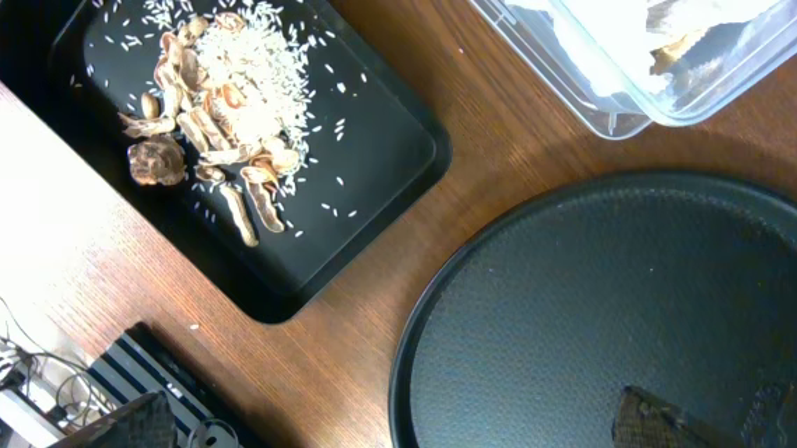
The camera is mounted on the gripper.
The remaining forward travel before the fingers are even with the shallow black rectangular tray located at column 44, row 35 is 28cm.
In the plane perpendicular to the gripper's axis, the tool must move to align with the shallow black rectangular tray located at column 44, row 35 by 25cm left and 7cm up.
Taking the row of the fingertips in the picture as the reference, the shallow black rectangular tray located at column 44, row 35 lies above it.
